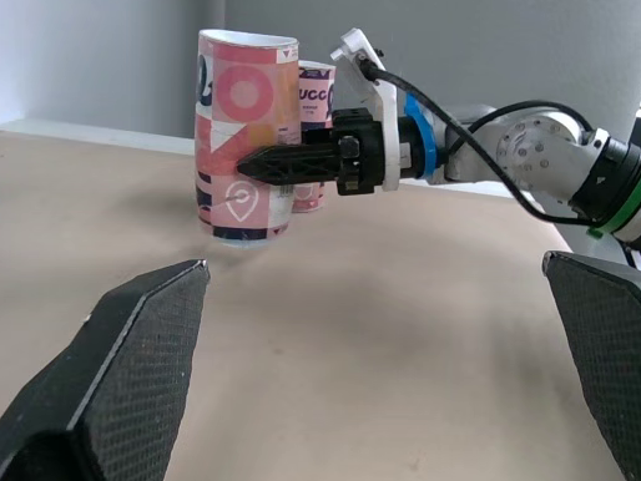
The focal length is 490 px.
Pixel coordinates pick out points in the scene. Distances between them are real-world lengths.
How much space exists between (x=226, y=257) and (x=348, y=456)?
0.711 feet

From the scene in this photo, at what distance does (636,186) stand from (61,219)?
1.528ft

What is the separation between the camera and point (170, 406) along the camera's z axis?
83 mm

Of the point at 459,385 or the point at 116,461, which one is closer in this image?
the point at 116,461

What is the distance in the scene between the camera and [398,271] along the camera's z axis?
414 millimetres

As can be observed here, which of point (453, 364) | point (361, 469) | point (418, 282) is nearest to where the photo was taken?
point (361, 469)

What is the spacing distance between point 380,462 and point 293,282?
0.571ft

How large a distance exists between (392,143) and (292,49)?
97mm

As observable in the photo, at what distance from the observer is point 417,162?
1.201ft

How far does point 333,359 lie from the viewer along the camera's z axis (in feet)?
1.00

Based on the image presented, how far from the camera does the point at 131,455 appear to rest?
0.225ft

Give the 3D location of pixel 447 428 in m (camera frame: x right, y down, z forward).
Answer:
(0.067, 0.099, 0.259)

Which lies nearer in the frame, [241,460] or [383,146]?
[241,460]

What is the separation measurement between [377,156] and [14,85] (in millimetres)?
616

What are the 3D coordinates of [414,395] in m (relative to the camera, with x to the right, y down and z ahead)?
(0.054, 0.088, 0.280)

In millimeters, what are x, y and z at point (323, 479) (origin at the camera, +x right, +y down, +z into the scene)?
(2, 109, 227)

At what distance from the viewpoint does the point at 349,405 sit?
270mm

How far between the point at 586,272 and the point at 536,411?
0.22 m

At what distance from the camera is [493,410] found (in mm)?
272

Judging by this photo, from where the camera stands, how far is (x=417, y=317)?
35.2 cm

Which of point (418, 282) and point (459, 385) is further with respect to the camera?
point (418, 282)

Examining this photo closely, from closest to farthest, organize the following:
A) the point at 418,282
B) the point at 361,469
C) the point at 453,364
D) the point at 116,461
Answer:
the point at 116,461 → the point at 361,469 → the point at 453,364 → the point at 418,282

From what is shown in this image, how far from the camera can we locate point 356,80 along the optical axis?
1.142 feet
